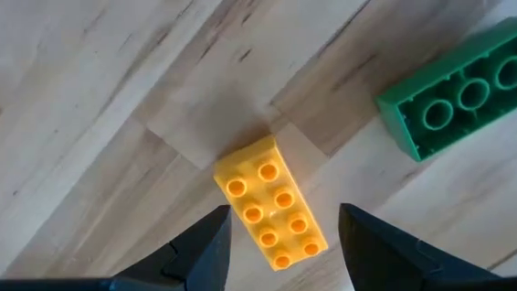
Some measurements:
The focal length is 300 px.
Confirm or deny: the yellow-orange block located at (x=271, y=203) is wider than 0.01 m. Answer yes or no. yes
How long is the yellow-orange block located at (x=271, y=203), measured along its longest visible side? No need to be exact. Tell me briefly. Looks like 0.07 m.
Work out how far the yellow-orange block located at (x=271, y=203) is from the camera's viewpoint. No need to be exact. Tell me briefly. Close to 0.14 m.
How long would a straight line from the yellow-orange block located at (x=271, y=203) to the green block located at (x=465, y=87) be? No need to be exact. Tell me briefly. Approximately 0.10 m.
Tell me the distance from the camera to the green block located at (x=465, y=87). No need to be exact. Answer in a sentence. The green block located at (x=465, y=87) sits about 0.13 m away.
